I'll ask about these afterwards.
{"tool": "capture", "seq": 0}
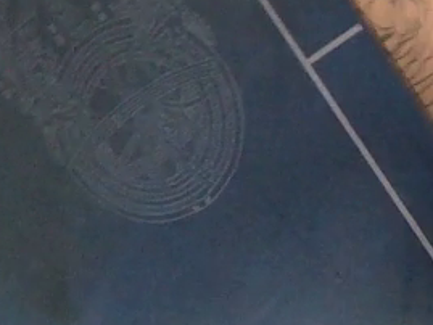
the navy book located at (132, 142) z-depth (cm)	10.6
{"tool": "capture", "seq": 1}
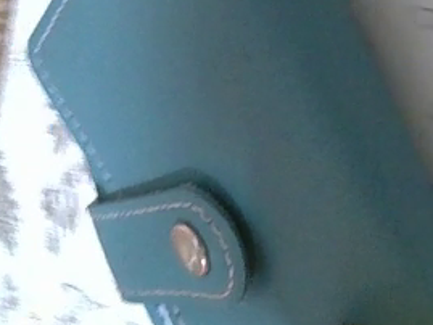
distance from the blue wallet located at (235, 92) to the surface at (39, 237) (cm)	15.9
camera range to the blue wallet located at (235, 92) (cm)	9.4
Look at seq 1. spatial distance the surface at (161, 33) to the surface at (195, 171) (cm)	2.4
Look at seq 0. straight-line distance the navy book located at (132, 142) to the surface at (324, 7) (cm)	3.9
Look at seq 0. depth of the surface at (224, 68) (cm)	9.7
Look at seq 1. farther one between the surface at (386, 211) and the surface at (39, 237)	surface at (39, 237)
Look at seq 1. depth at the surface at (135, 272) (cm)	14.2
